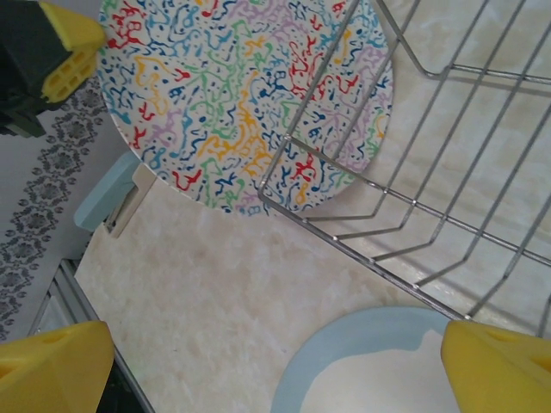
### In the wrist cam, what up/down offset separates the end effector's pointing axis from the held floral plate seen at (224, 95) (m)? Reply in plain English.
The up/down move of the end effector in its own frame that lines it up with the held floral plate seen at (224, 95) is 0.037 m up.

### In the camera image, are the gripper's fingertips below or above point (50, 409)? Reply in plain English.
In the camera image, the gripper's fingertips are above point (50, 409).

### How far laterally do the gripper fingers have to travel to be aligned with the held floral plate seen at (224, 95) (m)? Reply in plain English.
The lateral offset of the held floral plate seen at (224, 95) from the gripper fingertips is 0.042 m to the left.

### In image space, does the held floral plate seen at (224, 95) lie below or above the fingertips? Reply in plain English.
In the shot, the held floral plate seen at (224, 95) is above the fingertips.

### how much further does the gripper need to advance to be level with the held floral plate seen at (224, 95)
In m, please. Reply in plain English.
The forward distance from the fingertips along the gripper's pointing direction to the held floral plate seen at (224, 95) is 0.221 m.

